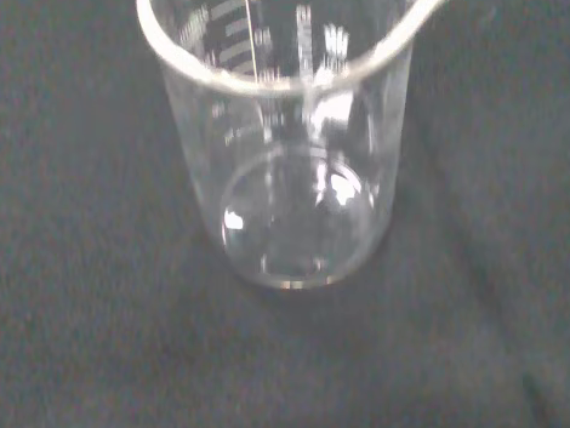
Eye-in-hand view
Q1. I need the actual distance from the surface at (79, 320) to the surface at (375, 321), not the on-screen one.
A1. 9.7 cm

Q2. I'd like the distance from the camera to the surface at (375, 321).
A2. 23.7 cm

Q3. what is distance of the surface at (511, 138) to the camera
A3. 27.7 cm

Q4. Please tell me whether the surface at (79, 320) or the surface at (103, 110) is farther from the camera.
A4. the surface at (103, 110)

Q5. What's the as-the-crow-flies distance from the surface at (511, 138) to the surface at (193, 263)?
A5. 12.6 cm

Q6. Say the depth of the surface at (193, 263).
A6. 25.4 cm

